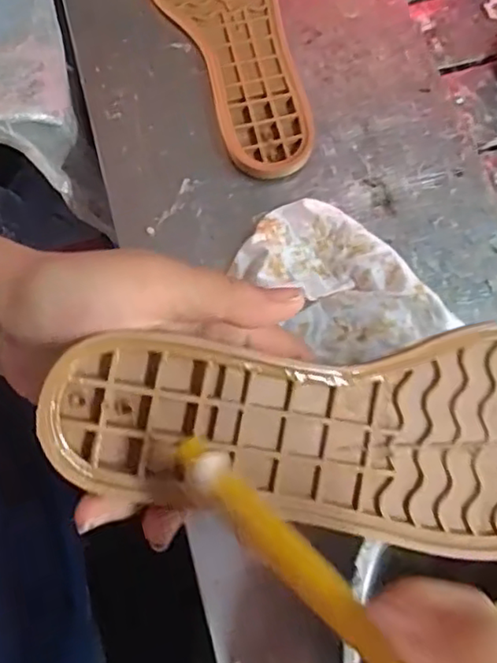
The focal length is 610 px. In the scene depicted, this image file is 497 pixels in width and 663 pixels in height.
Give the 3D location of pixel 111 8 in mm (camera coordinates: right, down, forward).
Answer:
(-99, -235, 408)

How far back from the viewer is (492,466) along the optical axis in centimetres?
25.6

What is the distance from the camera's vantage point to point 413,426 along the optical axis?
24.4 centimetres

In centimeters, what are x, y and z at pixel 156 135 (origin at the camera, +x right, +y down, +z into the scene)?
(-6.1, -13.1, 38.6)

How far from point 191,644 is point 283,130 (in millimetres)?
357

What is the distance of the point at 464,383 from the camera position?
0.250 metres

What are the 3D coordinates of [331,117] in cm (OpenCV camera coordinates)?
(5.5, -14.4, 39.6)

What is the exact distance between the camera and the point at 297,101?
388mm

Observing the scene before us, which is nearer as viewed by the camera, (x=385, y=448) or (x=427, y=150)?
(x=385, y=448)

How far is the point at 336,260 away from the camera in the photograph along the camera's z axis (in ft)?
1.216

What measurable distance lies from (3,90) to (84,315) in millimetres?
261

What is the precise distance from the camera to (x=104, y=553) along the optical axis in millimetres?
474

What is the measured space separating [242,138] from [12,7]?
7.87 inches

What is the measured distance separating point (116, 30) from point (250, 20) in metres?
0.096

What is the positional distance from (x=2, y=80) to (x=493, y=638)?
39.7cm

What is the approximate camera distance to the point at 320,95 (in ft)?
1.309

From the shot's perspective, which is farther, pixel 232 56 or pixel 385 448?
pixel 232 56

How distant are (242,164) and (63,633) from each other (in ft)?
1.012

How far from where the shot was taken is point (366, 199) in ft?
1.274

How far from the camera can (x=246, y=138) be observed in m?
0.383
